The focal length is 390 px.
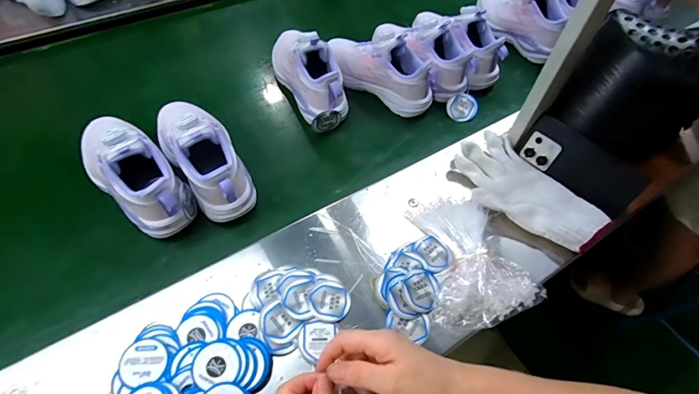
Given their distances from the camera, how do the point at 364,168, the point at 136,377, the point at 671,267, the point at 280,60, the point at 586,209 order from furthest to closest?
the point at 671,267, the point at 280,60, the point at 364,168, the point at 586,209, the point at 136,377

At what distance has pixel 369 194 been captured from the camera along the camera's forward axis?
21.27 inches

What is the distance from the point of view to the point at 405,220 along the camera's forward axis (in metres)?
0.518

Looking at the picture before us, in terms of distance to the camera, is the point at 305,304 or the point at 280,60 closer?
the point at 305,304

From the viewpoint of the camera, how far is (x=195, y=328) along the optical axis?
0.426 metres

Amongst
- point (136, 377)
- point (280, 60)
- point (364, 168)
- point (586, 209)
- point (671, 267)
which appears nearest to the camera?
point (136, 377)

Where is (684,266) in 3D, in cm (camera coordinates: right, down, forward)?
(101.7, 21.0, 112.1)

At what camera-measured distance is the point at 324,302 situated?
0.444 meters

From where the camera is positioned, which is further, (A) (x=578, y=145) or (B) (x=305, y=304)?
(A) (x=578, y=145)

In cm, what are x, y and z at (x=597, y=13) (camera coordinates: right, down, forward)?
(26.9, -19.8, 40.3)

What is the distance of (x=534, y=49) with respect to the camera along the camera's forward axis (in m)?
0.746

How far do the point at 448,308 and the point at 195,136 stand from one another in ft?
1.191

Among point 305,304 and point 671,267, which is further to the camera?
point 671,267

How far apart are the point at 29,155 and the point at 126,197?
25.7 cm

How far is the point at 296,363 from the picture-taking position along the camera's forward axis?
0.418m

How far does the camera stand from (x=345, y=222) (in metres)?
0.519

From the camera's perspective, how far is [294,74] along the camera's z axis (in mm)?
619

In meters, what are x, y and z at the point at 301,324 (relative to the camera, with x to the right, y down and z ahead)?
(-0.052, 0.141, 0.429)

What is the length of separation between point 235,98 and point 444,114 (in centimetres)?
36.2

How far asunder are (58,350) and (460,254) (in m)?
0.455

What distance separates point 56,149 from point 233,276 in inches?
15.18

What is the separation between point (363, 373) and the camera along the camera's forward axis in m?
0.323

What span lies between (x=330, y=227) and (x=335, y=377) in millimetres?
208
